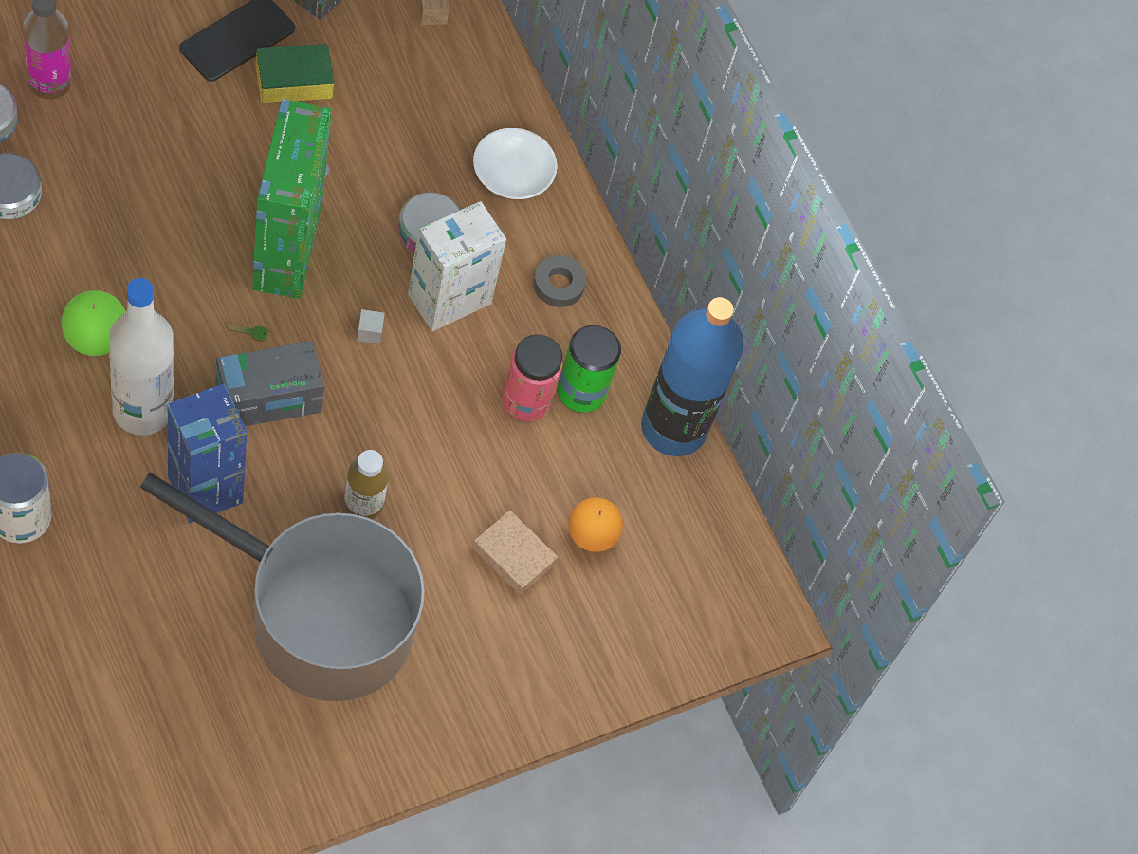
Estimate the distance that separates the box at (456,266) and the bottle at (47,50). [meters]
It comes to 0.62 meters.
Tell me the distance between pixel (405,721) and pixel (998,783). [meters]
approx 1.27 meters
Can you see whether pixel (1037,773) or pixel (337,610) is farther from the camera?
Pixel (1037,773) sits farther back.
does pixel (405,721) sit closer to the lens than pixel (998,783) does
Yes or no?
yes
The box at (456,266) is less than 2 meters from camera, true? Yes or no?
no
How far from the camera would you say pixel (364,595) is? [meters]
3.07 meters.
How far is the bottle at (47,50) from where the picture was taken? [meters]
Roughly 3.23 meters from the viewpoint.
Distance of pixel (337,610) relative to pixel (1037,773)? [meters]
Roughly 1.38 meters.
